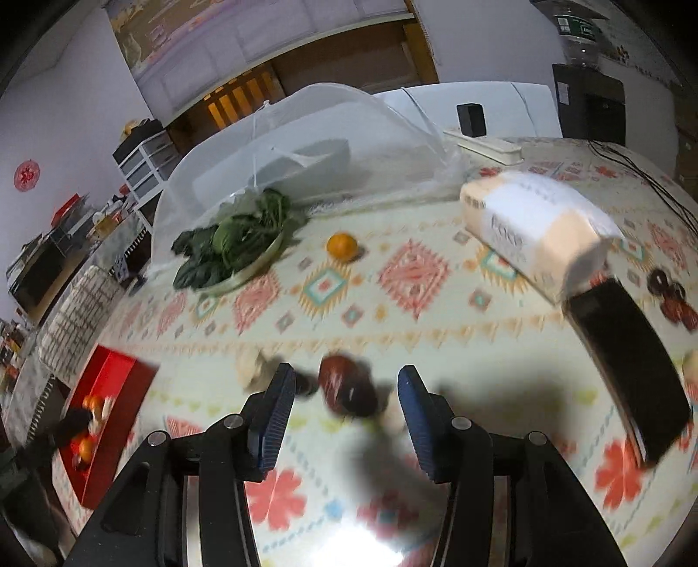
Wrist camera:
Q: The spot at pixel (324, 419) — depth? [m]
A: 0.183 m
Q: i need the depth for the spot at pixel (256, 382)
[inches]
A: 7.8 in
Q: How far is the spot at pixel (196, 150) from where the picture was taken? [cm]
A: 45.1 cm
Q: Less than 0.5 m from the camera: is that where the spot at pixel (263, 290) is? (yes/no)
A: yes
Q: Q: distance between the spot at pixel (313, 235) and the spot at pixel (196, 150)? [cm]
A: 37.4 cm
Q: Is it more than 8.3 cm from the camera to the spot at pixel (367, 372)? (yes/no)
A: yes
